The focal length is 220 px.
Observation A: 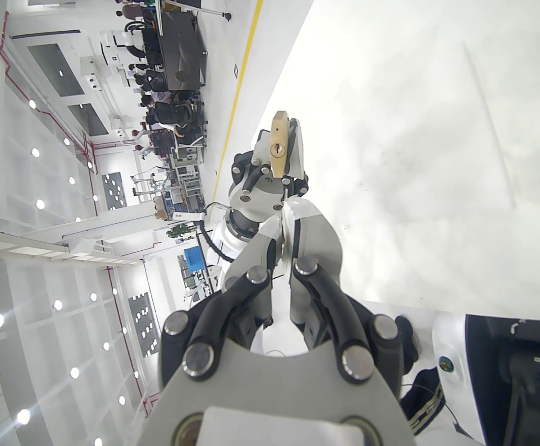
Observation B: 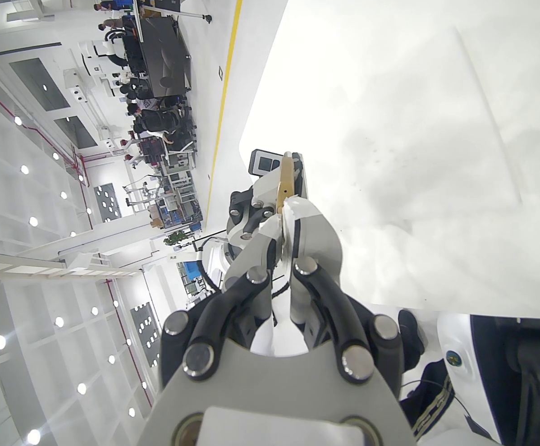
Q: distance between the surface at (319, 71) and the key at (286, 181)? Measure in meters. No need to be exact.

~0.33 meters

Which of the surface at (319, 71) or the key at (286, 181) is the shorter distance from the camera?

The key at (286, 181)

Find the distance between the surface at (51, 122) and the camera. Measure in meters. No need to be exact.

~4.80 meters

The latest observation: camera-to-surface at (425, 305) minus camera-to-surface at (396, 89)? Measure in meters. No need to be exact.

~0.08 meters

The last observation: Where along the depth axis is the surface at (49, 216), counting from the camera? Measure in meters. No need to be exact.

~4.30 meters

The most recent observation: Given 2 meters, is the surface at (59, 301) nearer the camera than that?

No

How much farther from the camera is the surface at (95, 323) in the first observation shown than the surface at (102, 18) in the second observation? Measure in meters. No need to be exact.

1.33 meters

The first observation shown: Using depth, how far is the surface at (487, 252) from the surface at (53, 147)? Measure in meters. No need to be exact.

~6.89 meters

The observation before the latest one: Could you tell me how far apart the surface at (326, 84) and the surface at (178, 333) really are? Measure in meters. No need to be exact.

~0.48 meters

